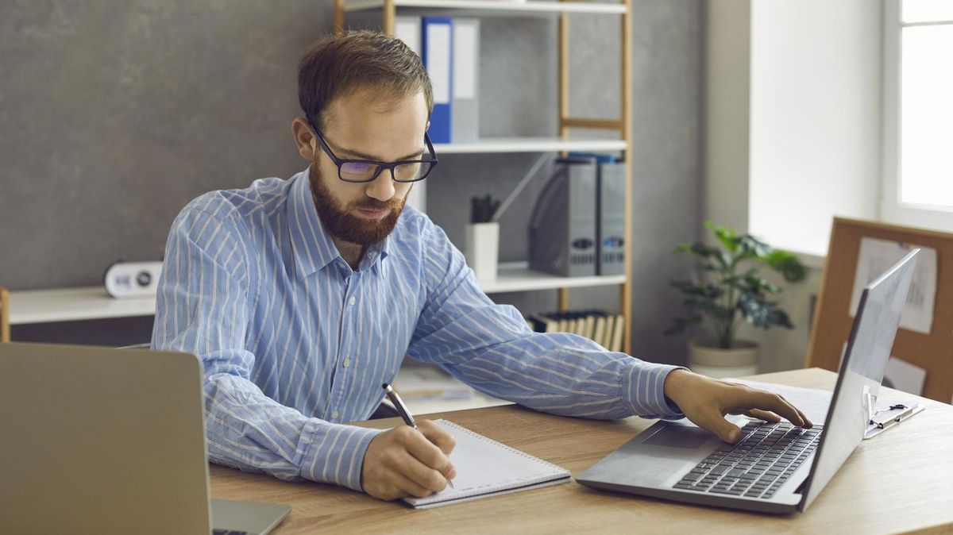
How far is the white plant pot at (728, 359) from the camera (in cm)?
321.7
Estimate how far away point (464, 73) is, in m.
2.88
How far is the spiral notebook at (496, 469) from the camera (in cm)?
121.3
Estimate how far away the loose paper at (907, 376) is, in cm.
230.5
